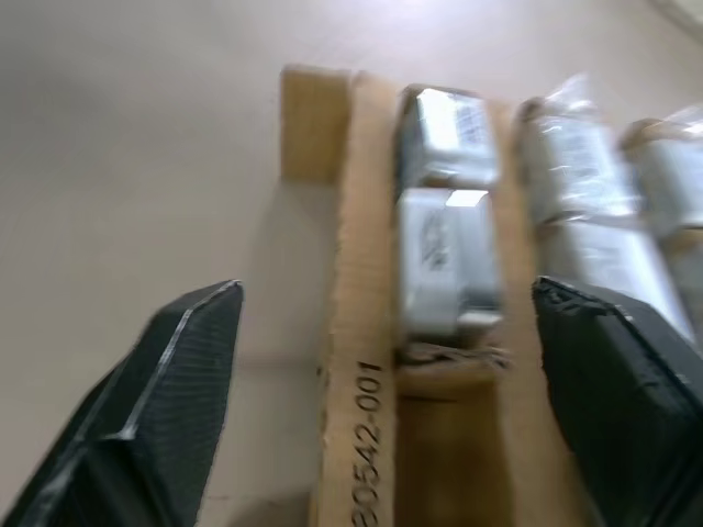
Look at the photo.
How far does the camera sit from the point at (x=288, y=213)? 16.5 cm
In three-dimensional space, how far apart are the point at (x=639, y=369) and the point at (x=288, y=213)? 12.6 cm
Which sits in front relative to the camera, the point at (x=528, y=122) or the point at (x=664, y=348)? The point at (x=664, y=348)
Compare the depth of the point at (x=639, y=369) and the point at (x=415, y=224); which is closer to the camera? The point at (x=639, y=369)
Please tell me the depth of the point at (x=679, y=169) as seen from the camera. 14.3 cm
